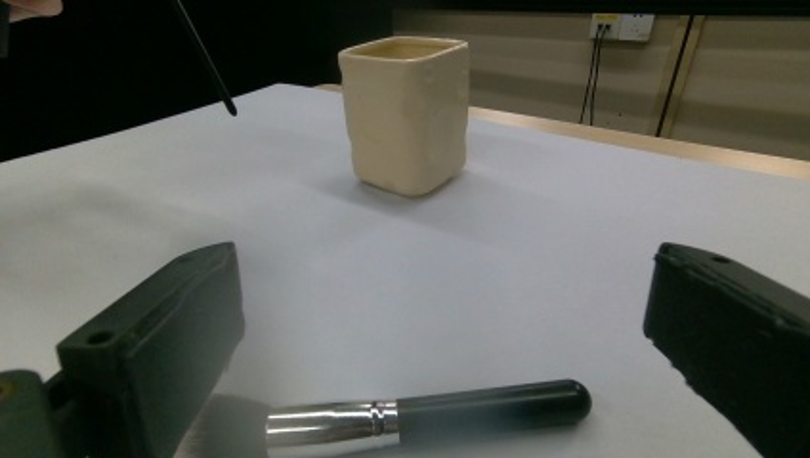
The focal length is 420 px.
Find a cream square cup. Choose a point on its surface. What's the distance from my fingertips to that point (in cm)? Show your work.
Where the fingertips would meet: pixel (437, 252), depth ~ 11.2 cm
Cream square cup: pixel (409, 113), depth ~ 29.3 cm
Ahead = object depth - fingertip depth = 29.3 - 11.2 = 18.1 cm
Right of the fingertips ~ -0.5 cm
Down from the fingertips ~ -8.7 cm
Total distance = sqrt(ahead**2 + right**2 + down**2) = sqrt(18.1**2 + (-0.5)**2 + (-8.7)**2) = 20.1 cm
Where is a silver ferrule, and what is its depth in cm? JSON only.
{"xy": [331, 428], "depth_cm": 16.1}
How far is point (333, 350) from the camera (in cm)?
21.2
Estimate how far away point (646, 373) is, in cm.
18.9
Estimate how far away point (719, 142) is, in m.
1.272
